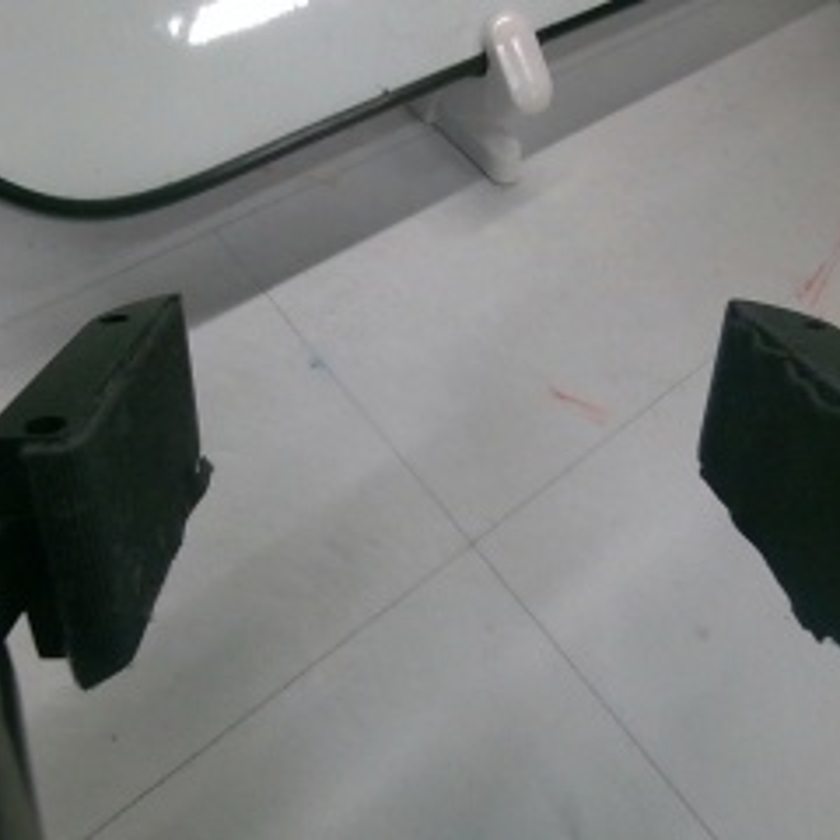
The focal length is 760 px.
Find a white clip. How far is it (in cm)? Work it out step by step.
Pixel: (470, 113)
Endpoints: (465, 153), (540, 47)
Size in pixels = sqrt((540 - 465)^2 + (153 - 47)^2) = 130 px
Real size ≈ 3.3 cm
Distance from the camera = focal length * real size / size in pixels = 760 * 3.3 / 130 = 19.3 cm
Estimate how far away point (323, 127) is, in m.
0.15
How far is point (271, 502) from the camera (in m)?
0.15
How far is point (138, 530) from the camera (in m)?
0.08
